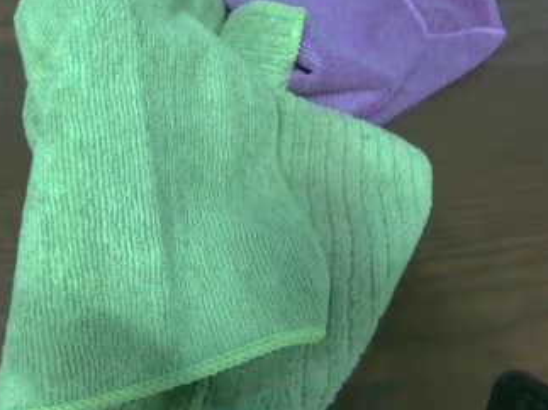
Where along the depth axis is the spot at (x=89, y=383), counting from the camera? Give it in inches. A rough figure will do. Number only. 5
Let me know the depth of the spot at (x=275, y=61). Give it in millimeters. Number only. 243
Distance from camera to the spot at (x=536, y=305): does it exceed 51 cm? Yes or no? no
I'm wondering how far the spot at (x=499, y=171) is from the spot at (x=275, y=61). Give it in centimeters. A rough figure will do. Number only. 13
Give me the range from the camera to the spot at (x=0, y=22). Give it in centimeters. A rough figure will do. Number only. 28
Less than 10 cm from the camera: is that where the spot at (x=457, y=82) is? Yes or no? no
